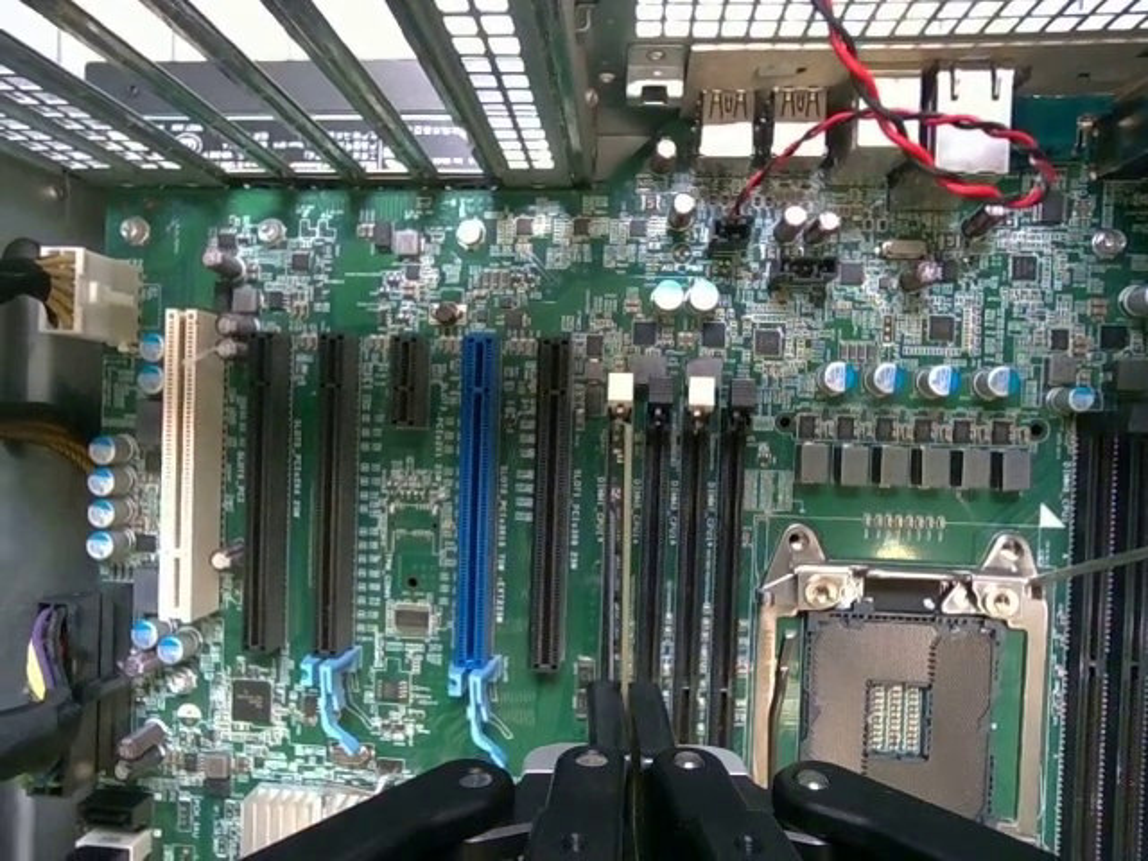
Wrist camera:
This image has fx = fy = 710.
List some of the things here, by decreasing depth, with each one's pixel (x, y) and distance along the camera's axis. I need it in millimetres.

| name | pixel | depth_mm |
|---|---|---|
| cylindrical capacitor | [146, 634] | 202 |
| cylindrical capacitor | [182, 644] | 201 |
| cylindrical capacitor | [103, 544] | 200 |
| cylindrical capacitor | [103, 513] | 200 |
| cylindrical capacitor | [103, 481] | 200 |
| black expansion slot | [338, 359] | 196 |
| black RAM slot | [269, 356] | 196 |
| black RAM slot | [693, 510] | 194 |
| black RAM slot | [730, 488] | 194 |
| white PCI slot | [192, 442] | 193 |
| black expansion slot | [553, 463] | 192 |
| cylindrical capacitor | [834, 379] | 185 |
| cylindrical capacitor | [684, 207] | 184 |
| cylindrical capacitor | [879, 381] | 184 |
| cylindrical capacitor | [933, 382] | 182 |
| cylindrical capacitor | [793, 217] | 181 |
| cylindrical capacitor | [994, 382] | 181 |
| cylindrical capacitor | [983, 219] | 181 |
| cylindrical capacitor | [824, 226] | 181 |
| cylindrical capacitor | [1071, 400] | 179 |

